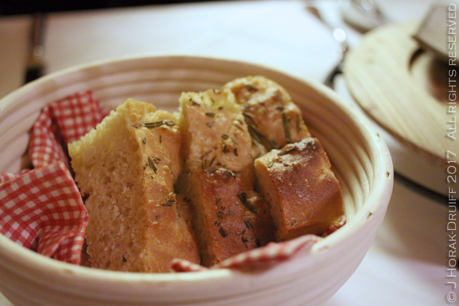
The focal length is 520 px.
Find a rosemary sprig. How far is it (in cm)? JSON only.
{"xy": [286, 128], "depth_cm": 29.9}
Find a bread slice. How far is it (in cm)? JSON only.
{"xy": [221, 177], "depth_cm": 27.0}
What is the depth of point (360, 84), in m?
0.363
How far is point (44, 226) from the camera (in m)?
0.256
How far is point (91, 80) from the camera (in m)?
0.331
